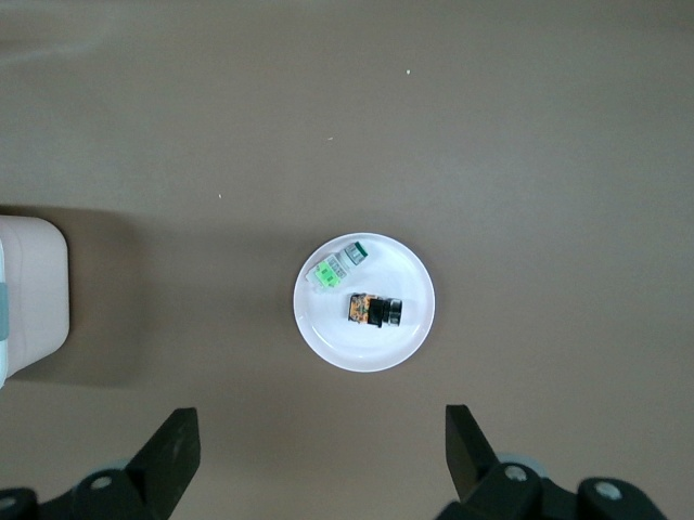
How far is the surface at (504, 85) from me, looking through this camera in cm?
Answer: 52.2
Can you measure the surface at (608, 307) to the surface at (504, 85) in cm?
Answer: 31.4
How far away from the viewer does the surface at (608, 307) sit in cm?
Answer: 53.8
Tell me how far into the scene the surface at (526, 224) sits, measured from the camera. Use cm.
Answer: 53.6
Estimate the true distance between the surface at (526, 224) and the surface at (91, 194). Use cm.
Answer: 58.9
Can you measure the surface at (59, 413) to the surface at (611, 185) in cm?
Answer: 83.3
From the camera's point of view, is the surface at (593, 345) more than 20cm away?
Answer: Yes
